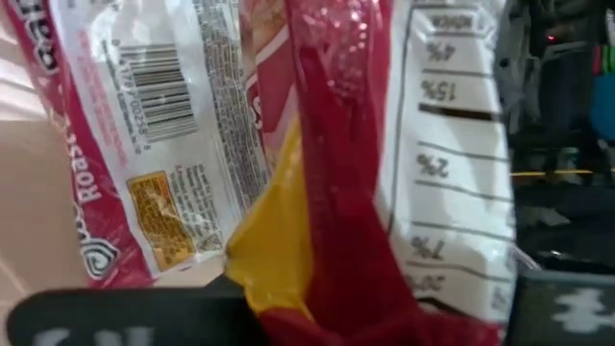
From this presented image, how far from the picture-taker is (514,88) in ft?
8.030

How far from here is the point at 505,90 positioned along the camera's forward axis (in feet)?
8.022

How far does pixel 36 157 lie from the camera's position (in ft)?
0.346

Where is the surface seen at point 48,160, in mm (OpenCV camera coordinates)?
(-91, -5, 108)

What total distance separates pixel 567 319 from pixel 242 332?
3.8 cm

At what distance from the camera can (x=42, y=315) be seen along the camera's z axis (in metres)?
0.036

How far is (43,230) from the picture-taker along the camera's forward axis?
0.351ft

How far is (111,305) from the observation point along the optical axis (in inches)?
1.40

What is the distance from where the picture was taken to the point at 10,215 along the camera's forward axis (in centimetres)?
10.1

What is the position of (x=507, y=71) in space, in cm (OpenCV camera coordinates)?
(159.9, -81.9, 246.8)

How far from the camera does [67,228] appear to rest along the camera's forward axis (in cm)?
11.2

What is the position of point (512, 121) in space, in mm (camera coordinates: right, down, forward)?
(1591, -407, 2401)

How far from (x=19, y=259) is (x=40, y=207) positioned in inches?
0.71

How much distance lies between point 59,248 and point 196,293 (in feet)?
0.353

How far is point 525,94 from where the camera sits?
238.1cm
